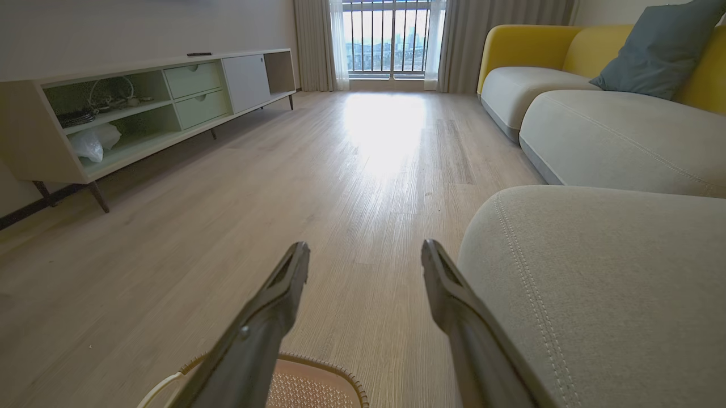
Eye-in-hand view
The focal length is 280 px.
Seen from the camera, the white plastic bag located at (x=93, y=142) lies at a depth of 41 inches.
From the viewpoint of this photo, the surface at (x=639, y=141) is 28 inches away.
Between the surface at (x=532, y=45) and the surface at (x=138, y=207), the one that lies farther from the camera is the surface at (x=532, y=45).
Of the surface at (x=499, y=129) and the surface at (x=616, y=258), the more remote from the camera is the surface at (x=499, y=129).
The camera sees the surface at (x=367, y=244) at a depth of 36 inches.
The camera sees the surface at (x=56, y=174) at a depth of 38 inches.
The straight-line distance between the surface at (x=56, y=174) and the white plastic bag located at (x=93, y=142) is 6 inches.
